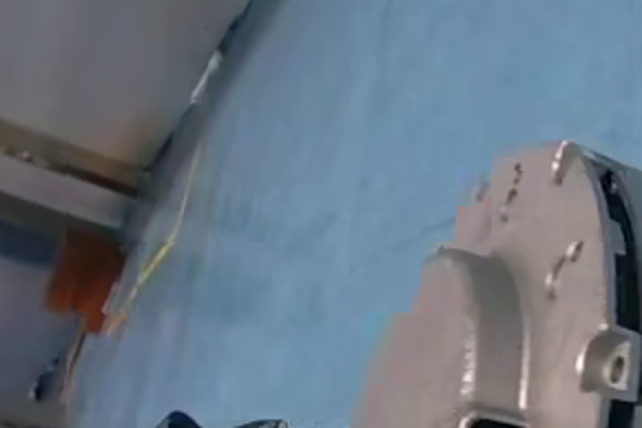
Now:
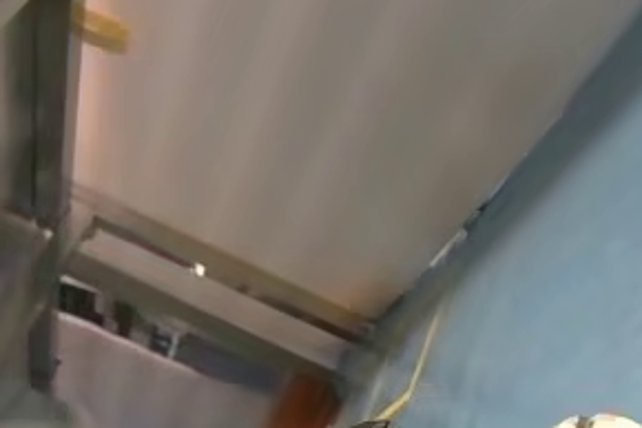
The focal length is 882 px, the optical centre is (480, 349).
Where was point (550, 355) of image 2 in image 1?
[278, 161]
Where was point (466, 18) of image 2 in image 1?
out of view
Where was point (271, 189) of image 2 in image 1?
out of view
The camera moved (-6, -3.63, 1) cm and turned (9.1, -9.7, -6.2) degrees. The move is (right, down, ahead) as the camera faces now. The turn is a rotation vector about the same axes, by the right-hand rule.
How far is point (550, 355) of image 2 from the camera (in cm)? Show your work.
Match in image 1: (278, 161)
Lens distortion: small
Corrected for the turn = (278, 161) rotated by (-9.1, 9.7, 6.2) degrees = (446, 295)
Parallax in x = 446 - 550 = -104 px
Pixels from centre = 446 - 480 = -34 px
Depth = (focal length × move right - pixels from centre × move ahead) / parallax = (882 × (-6) - (-34) × 1) / (-104) = (-5292 - (-34)) / (-104) = -5258 / (-104) = 50.6 cm
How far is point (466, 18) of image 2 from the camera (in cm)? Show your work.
Match in image 1: out of view, so can't triangulate
Estimated depth ≈ 70.6 cm
